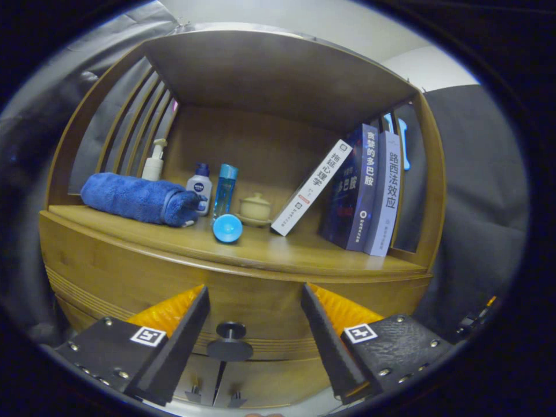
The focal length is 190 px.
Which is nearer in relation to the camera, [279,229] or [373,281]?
[373,281]

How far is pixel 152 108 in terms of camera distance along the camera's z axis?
1.011 feet

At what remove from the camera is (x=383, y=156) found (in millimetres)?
289

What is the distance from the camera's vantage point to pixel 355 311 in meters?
0.10

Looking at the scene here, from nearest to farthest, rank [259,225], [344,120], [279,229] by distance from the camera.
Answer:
1. [279,229]
2. [259,225]
3. [344,120]

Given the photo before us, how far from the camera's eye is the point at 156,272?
12.8cm

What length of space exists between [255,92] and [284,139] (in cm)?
18.3

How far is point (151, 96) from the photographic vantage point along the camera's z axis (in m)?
0.28

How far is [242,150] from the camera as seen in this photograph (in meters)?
0.50

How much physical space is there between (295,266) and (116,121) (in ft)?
1.26

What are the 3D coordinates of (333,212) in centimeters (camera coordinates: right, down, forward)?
(12.3, 0.9, 40.5)

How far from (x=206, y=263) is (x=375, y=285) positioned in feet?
0.59

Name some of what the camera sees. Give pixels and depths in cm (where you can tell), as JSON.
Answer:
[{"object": "pump bottle", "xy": [153, 162], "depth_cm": 36.1}, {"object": "drawer", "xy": [252, 313], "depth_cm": 14.2}, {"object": "lidded cup", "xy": [255, 207], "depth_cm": 39.6}, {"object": "small white bottle", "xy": [199, 186], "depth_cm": 40.7}, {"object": "rolled blue towel", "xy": [142, 200], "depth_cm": 19.0}, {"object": "countertop", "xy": [286, 255]}]

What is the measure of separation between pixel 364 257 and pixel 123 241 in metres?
0.30

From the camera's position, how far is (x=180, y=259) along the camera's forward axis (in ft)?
0.45

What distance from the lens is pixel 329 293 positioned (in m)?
0.13

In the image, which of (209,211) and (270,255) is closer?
(270,255)

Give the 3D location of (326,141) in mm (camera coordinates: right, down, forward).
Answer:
(154, -237, 545)
